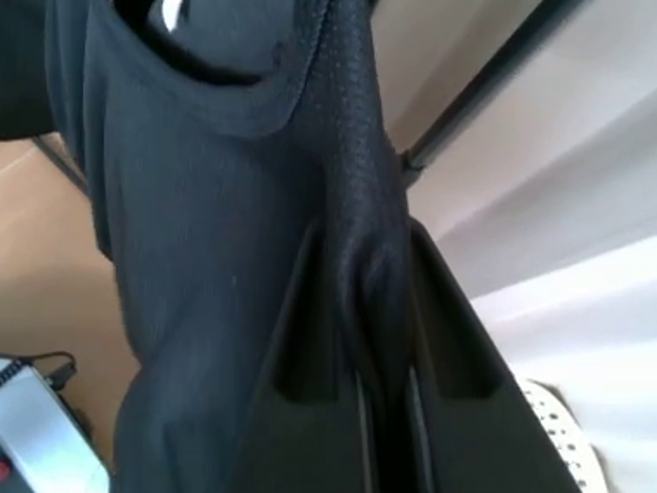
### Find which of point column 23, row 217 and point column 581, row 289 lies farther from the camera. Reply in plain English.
It would be point column 23, row 217.

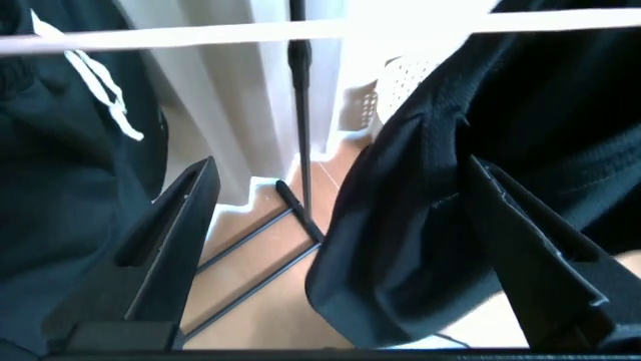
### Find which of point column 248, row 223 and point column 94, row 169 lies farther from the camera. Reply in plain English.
It would be point column 248, row 223.

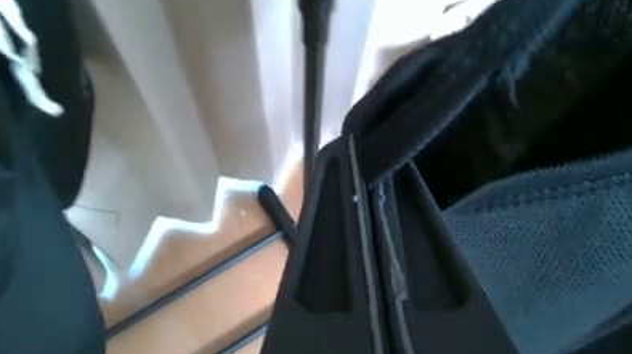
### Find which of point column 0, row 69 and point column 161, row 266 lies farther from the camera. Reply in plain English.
It would be point column 161, row 266.

